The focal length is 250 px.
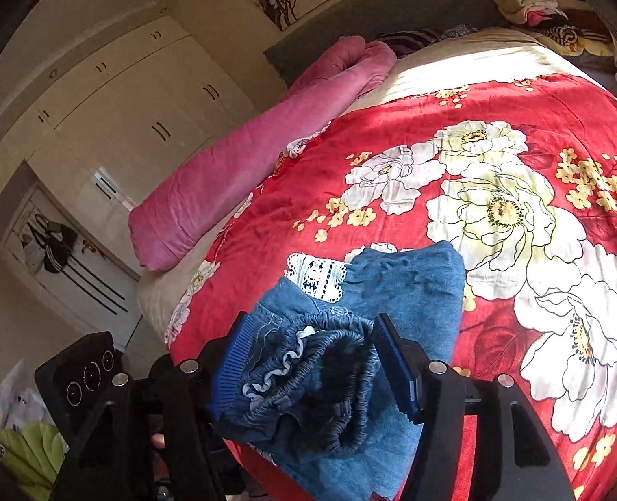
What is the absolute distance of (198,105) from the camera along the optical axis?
2231mm

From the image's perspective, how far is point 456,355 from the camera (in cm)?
14.5

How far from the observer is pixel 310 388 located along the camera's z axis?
0.459 ft

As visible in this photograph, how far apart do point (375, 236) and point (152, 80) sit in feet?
9.558

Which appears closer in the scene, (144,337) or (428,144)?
(428,144)

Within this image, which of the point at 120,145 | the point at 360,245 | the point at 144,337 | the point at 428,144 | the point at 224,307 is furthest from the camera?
the point at 144,337

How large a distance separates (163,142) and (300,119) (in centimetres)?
203.0

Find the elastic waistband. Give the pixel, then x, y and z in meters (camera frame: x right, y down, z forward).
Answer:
(339, 378), at (0.019, 0.079, 0.139)

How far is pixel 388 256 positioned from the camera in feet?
0.688

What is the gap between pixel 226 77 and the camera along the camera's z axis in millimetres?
2407

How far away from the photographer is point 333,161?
1.552ft

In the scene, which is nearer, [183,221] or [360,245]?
[360,245]

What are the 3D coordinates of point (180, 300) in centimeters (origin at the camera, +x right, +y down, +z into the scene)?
(-30.2, 11.7, 52.3)

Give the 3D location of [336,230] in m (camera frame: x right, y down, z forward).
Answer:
(0.037, -0.026, 0.327)

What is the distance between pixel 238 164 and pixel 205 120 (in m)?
2.193

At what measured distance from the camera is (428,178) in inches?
10.96

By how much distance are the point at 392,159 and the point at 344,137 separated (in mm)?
213

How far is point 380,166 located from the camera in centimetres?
36.3
